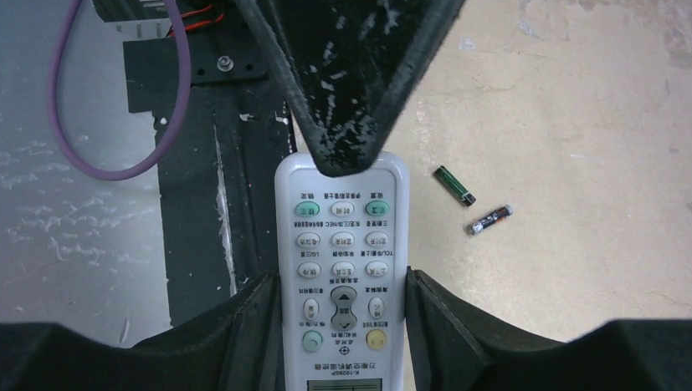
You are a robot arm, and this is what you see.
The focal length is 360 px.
Input: depth from camera for the green battery at column 454, row 185
Report lengths in cm. Answer in JSON.
Output: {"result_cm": 31}
Input: Taking depth into account, what's the distance between the spot at pixel column 179, row 173 and the black base rail at column 202, row 205? Report lengths in cm. Answer in JSON.
Output: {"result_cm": 3}
Input: How far is the remote control at column 344, row 221 from where the picture was taken? Report lengths in cm. Answer in JSON.
Output: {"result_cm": 13}
Input: depth of the black base rail at column 202, row 205
Report lengths in cm. Answer in JSON.
Output: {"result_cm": 29}
Input: At what distance from the camera does the spot at pixel column 569, row 83 appear? Report lengths in cm. Answer in JSON.
Output: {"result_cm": 36}
Input: Could you estimate how far the desk at column 591, row 146 is from the camera? Report lengths in cm. Answer in JSON.
Output: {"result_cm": 35}
Input: Say the depth of the dark battery at column 489, row 220. Report lengths in cm. Answer in JSON.
Output: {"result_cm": 31}
